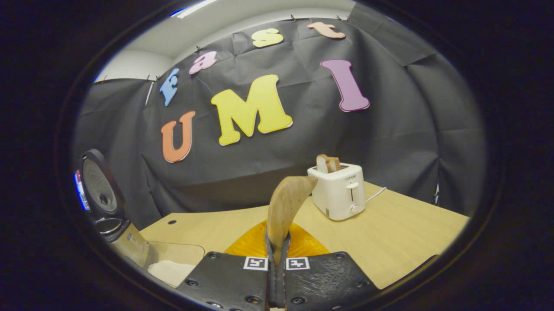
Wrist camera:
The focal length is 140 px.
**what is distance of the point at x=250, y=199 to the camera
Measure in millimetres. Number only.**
661

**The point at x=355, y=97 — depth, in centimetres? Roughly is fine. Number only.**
48

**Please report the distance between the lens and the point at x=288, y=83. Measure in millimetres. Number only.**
527

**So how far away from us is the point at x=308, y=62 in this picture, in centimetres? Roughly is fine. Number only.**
49

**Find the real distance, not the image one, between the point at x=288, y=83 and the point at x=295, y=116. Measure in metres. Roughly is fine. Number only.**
0.19

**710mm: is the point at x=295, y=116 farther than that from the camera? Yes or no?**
No

